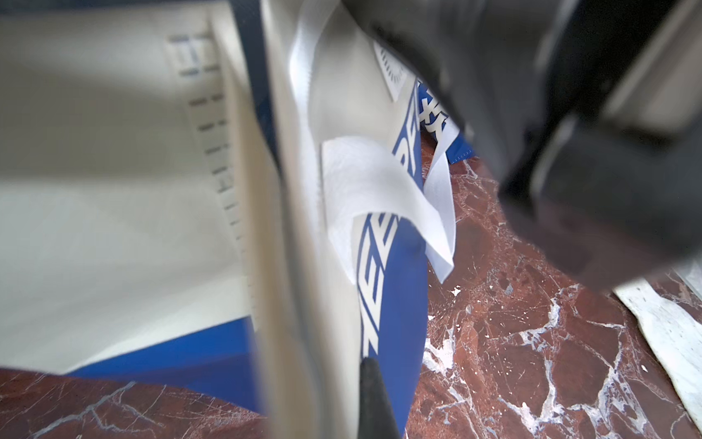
dist the surface at [141, 404] to the surface at [592, 355]: 469mm.
nearer of the surface at [141, 404] and the surface at [493, 392]: The surface at [141, 404].
the surface at [481, 309] z-depth: 333mm.
camera depth of the surface at [592, 355]: 328mm.
the surface at [605, 358] depth: 330mm.
the surface at [502, 278] camera distance: 363mm.
